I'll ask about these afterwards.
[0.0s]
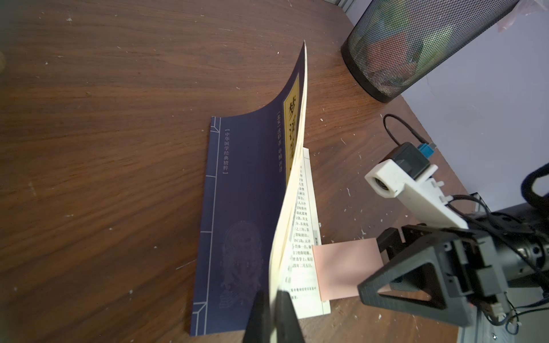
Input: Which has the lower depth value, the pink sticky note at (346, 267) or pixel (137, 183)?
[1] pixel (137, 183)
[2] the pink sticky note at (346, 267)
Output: 1
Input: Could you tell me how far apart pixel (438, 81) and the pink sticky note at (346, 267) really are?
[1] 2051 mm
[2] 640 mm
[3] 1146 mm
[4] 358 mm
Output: 2
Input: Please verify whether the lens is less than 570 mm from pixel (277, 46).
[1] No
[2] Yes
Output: 2
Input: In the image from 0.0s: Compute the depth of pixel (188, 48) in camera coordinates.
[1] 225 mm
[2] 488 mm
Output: 1
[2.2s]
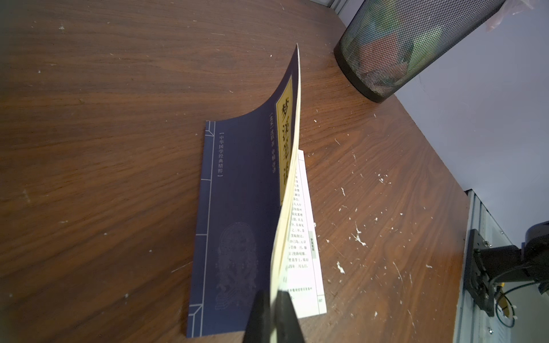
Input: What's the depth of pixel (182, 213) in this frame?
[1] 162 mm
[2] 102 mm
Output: 1
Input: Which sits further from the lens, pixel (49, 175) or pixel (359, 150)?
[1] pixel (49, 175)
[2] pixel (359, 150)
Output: 2
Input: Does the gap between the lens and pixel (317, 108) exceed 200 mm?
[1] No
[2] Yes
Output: 2
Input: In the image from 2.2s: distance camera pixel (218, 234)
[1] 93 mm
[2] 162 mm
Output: 2
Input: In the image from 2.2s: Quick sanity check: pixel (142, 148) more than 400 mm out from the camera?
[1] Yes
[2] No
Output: 2
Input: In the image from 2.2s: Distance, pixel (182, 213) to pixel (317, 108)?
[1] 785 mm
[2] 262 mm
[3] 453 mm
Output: 2
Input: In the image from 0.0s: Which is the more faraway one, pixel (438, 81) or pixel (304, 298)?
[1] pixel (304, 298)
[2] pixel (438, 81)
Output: 2
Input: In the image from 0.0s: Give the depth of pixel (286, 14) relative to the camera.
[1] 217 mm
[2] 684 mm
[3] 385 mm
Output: 3
